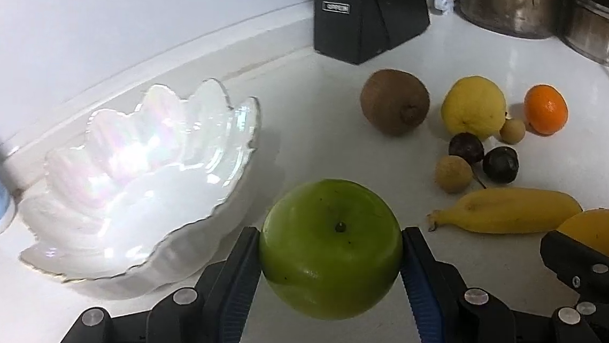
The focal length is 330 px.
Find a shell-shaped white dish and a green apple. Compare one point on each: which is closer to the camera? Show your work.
Shell-shaped white dish: at (130, 211), depth ≈ 22.9 cm
Green apple: at (332, 239), depth ≈ 9.8 cm
Depths: 9.8 < 22.9
Closer to the camera: green apple
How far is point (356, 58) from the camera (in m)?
0.389
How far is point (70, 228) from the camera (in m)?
0.187
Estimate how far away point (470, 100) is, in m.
0.235
